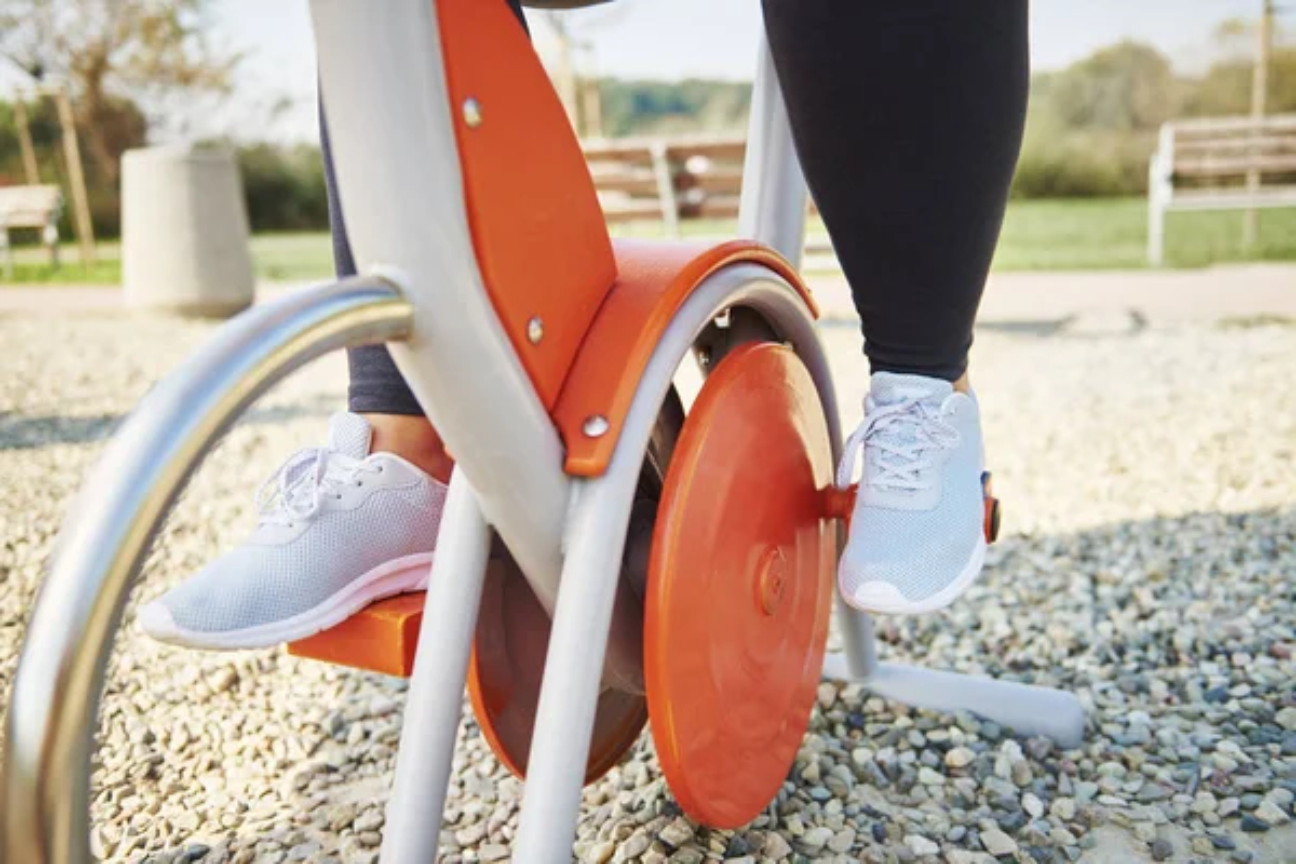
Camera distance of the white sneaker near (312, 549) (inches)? 55.0in
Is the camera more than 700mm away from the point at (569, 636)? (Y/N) Y
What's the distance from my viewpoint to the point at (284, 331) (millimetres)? 1085mm
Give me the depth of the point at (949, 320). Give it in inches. 58.9in
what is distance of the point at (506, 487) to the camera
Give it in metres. 1.283m
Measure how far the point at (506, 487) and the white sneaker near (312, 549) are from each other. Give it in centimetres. 20.6cm
